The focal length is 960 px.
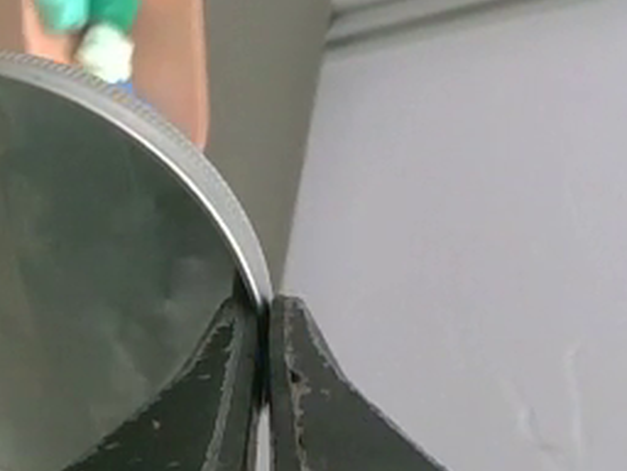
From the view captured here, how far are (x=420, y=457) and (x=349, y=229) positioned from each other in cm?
48.8

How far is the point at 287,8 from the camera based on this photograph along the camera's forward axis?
0.568m

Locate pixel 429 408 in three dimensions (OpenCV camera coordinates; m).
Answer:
(0.056, 0.084, 0.473)

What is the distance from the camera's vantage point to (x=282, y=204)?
51.3 cm

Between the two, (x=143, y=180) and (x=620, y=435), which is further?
(x=620, y=435)

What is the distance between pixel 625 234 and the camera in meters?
0.496

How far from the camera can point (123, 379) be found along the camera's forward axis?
0.165m

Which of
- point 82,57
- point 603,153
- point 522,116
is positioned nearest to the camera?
point 82,57

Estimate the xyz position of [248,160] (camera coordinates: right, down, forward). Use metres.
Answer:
(-0.033, -0.038, 0.481)

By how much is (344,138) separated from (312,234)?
0.081 meters

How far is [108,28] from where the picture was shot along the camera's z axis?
343 millimetres

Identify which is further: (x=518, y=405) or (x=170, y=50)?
(x=518, y=405)

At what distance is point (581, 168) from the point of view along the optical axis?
21.07 inches

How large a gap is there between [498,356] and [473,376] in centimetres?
1.6

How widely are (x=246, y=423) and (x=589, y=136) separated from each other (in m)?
0.485

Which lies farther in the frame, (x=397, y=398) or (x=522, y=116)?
(x=522, y=116)

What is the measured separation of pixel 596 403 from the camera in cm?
44.2

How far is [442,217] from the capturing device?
552 millimetres

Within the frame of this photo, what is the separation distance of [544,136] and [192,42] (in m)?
0.274

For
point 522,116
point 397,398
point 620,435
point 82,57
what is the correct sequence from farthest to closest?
point 522,116
point 397,398
point 620,435
point 82,57

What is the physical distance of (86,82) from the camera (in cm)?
13.7

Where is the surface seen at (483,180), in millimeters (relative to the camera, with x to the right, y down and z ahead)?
(98, -32, 559)

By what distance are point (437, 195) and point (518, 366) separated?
132mm
